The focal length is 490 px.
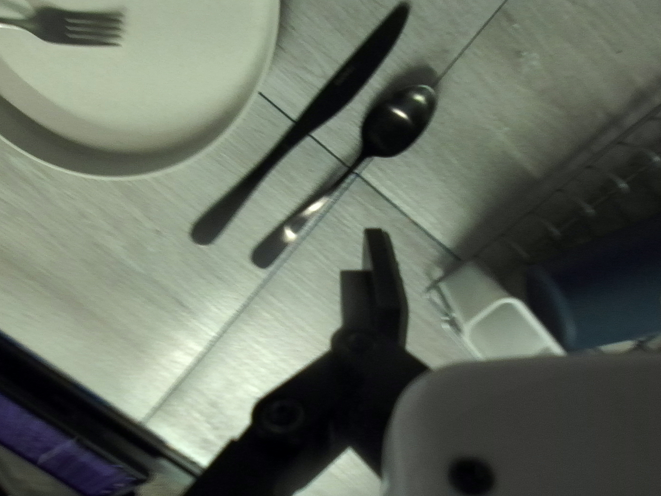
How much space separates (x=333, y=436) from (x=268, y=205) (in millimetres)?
309

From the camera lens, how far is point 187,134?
15.05 inches

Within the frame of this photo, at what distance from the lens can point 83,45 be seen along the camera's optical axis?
365mm

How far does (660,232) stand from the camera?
32.7cm

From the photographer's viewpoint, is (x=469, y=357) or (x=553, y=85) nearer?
(x=553, y=85)

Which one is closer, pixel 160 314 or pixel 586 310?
pixel 586 310

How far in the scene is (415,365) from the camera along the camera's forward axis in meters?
0.102

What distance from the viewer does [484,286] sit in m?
0.342

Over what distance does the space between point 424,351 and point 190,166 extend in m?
0.253

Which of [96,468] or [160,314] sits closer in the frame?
[160,314]

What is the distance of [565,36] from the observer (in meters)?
0.359

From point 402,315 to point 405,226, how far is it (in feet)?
0.966

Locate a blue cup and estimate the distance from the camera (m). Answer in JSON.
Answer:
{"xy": [628, 276], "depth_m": 0.316}

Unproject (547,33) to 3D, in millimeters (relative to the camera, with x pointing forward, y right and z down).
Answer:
(359, 158, -156)

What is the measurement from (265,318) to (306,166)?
0.137 m

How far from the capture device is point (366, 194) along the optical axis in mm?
396

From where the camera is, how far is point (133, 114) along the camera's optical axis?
38.0cm

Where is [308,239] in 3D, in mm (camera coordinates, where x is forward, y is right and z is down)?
(409, -18, -7)
